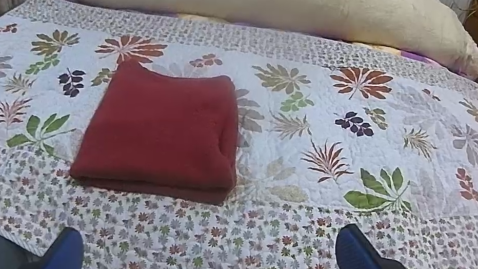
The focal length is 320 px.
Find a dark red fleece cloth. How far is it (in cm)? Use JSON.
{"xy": [159, 134], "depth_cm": 46.8}
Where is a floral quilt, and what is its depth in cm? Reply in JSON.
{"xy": [393, 146], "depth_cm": 53.5}
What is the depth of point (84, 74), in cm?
64.5
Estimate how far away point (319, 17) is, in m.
0.89
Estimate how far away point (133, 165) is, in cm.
43.0
